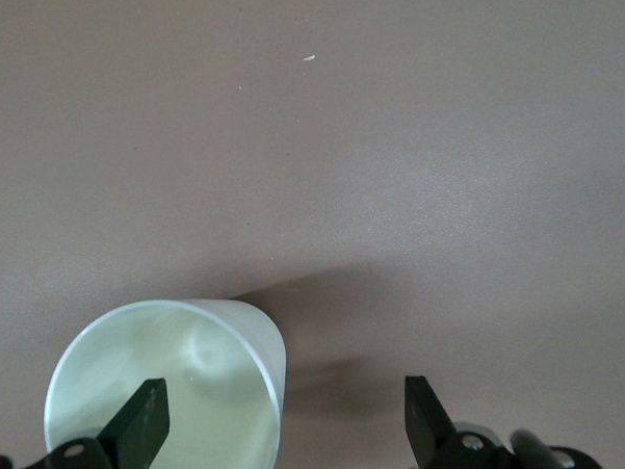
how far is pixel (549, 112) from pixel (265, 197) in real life 14.6 centimetres
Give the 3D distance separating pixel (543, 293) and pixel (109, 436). 18.9 centimetres
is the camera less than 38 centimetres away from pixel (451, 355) yes
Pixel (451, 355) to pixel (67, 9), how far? 27.3 centimetres
